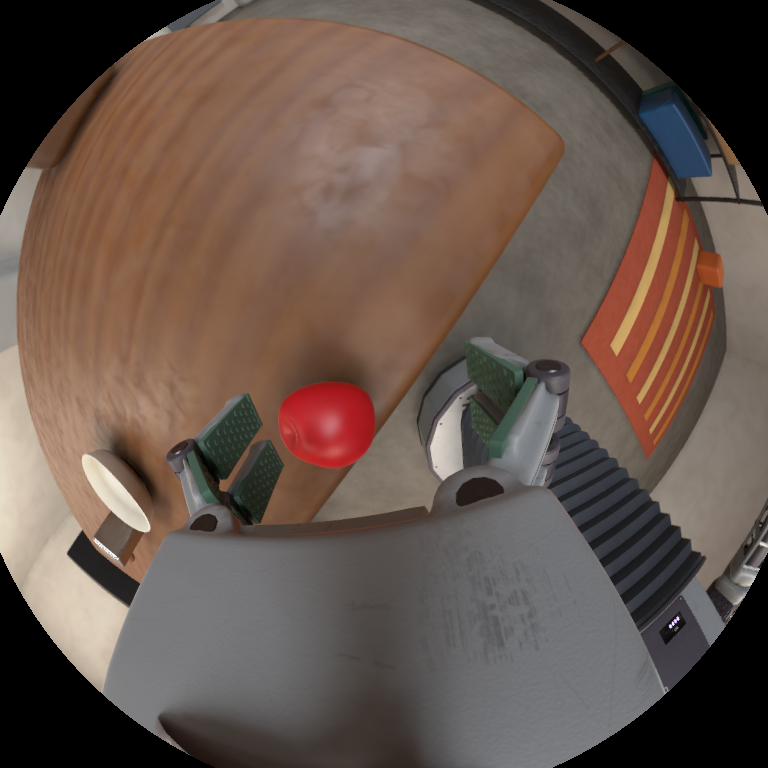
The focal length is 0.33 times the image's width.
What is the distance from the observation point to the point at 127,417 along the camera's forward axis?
0.633 ft

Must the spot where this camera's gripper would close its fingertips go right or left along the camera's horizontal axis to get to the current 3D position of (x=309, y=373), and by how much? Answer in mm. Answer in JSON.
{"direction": "left", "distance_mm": 47}

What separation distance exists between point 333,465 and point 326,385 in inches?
2.07

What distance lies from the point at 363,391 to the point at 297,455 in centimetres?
6.3

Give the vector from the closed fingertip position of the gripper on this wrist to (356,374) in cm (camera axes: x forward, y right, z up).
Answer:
(6.5, -1.0, 2.1)

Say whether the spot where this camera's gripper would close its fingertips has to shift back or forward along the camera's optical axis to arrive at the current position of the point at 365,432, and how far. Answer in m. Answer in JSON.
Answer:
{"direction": "forward", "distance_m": 0.031}

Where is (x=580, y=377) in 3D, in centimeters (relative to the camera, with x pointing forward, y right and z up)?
(110.6, 108.9, 3.6)

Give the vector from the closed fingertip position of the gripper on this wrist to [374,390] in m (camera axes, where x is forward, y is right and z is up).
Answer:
(0.071, 0.003, 0.009)

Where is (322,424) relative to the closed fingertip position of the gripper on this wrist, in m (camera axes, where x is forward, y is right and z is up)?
(0.019, -0.026, -0.010)

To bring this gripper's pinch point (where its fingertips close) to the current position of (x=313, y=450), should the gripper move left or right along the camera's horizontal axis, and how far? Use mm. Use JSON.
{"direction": "left", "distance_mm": 32}

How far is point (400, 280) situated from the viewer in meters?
0.168

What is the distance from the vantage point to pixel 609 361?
1060mm

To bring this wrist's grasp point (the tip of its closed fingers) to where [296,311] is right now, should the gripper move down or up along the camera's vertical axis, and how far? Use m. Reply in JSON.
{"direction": "up", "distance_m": 0.067}

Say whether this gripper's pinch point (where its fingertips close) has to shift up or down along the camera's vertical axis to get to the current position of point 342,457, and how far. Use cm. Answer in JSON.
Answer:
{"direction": "down", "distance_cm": 3.2}

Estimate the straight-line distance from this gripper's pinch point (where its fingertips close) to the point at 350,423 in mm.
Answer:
27

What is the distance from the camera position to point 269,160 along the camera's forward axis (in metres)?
0.121

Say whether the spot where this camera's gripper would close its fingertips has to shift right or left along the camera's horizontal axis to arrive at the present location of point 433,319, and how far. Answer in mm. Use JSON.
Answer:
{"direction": "right", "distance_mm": 47}

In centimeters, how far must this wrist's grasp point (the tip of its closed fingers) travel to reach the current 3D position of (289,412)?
5.5

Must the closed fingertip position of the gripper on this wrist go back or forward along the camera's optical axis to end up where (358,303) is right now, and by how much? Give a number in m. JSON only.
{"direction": "forward", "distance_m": 0.044}

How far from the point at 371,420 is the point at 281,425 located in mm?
63
